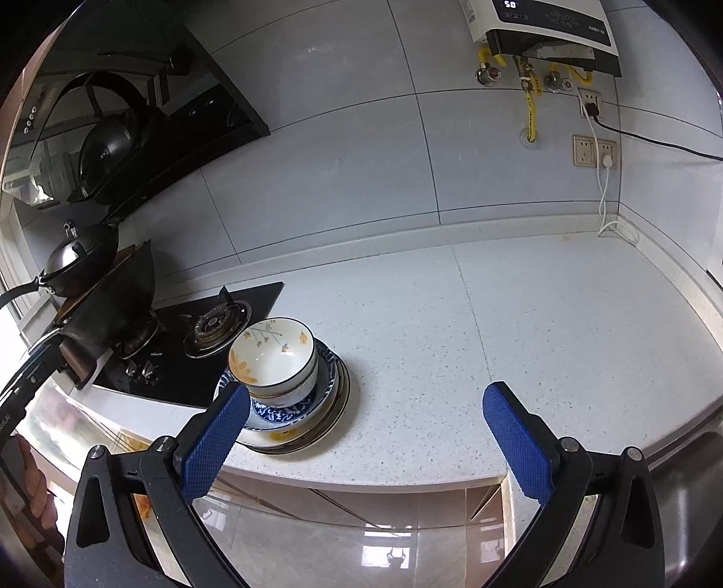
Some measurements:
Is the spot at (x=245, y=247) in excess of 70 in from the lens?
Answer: no
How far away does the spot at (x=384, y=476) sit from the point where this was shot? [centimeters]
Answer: 29.0 cm
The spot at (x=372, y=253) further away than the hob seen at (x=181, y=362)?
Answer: yes
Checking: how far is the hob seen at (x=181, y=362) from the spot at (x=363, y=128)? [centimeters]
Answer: 70.2 cm
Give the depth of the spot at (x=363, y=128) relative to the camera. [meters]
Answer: 0.545 m
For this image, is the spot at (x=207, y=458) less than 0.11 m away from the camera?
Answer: yes
